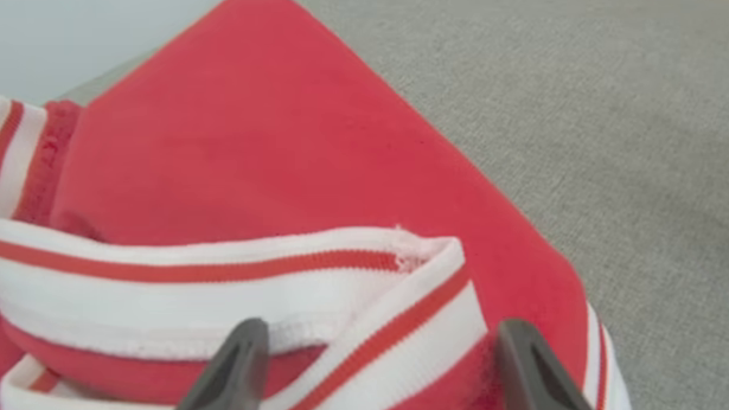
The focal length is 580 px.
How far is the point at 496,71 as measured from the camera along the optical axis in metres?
0.348

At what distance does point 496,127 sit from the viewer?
0.299 m

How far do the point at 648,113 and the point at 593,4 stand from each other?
5.71 inches

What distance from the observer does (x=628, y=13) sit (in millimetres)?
408

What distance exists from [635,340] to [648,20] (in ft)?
0.927

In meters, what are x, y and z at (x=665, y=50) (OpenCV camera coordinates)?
(0.184, -0.093, 0.365)

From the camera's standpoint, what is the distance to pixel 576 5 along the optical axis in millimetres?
419

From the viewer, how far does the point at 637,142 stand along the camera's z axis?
287mm

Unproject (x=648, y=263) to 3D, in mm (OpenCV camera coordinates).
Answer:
(111, 22, 220)

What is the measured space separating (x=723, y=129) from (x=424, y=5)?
0.212 metres

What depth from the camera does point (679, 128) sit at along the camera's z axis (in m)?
0.295

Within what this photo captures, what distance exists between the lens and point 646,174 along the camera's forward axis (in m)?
0.266

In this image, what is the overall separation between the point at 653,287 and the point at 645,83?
166 mm

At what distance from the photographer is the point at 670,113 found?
1.012ft

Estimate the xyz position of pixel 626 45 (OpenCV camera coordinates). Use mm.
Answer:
(163, -97, 373)

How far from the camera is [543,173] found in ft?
0.875
